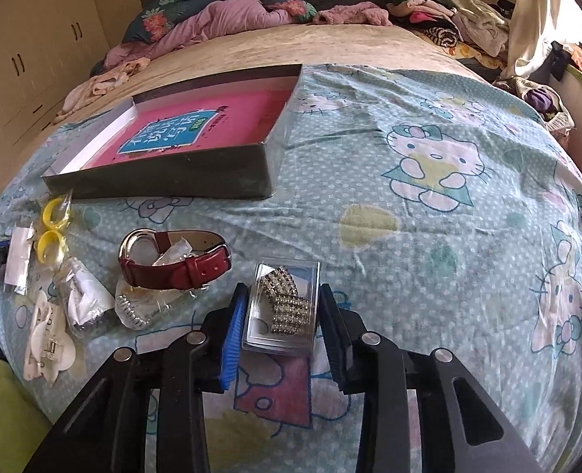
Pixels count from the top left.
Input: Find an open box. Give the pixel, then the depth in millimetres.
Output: (188,175), 156mm
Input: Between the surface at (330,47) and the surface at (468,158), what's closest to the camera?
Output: surface at (468,158)
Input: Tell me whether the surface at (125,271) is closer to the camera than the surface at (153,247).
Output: yes
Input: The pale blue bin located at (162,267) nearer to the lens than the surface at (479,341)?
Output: no pale blue bin in view
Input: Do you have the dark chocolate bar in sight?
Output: no
